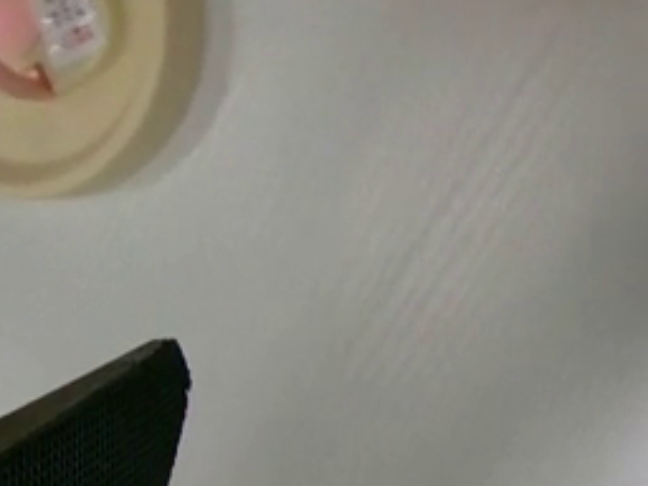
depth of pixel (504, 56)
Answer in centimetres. 29.0 centimetres
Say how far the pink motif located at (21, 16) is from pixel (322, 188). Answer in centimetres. 10.8 centimetres
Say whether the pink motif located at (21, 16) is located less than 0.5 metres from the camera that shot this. Yes
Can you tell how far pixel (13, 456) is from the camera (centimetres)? 10.6 centimetres
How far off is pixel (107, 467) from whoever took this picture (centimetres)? 12.8 centimetres
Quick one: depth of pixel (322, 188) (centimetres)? 31.9 centimetres
